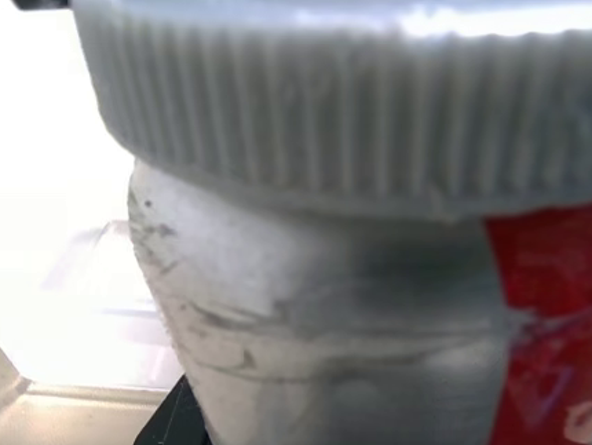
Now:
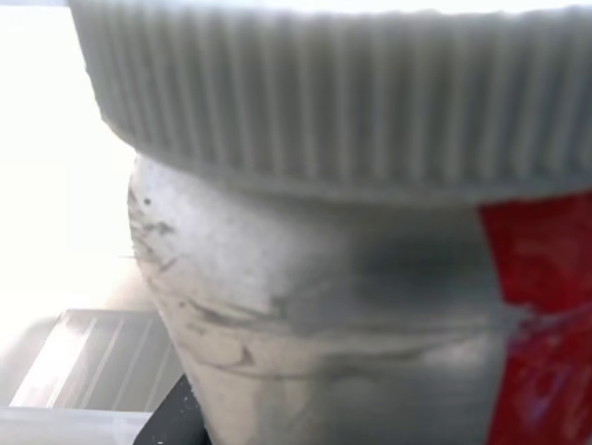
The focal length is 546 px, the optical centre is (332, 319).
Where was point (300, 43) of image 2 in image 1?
moved
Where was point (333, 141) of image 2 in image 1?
moved
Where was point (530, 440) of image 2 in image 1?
on the gripper
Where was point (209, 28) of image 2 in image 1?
moved
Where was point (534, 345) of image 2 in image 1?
on the gripper
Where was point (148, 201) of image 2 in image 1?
on the gripper
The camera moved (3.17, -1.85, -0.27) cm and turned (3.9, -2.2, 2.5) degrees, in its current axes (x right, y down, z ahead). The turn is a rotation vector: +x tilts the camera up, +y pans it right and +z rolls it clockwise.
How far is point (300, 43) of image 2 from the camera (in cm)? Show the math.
Match in image 1: it moved, so can't triangulate
Estimated depth ~ 4.0 cm
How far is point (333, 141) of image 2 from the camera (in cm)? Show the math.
Match in image 1: it moved, so can't triangulate
Estimated depth ~ 4.3 cm
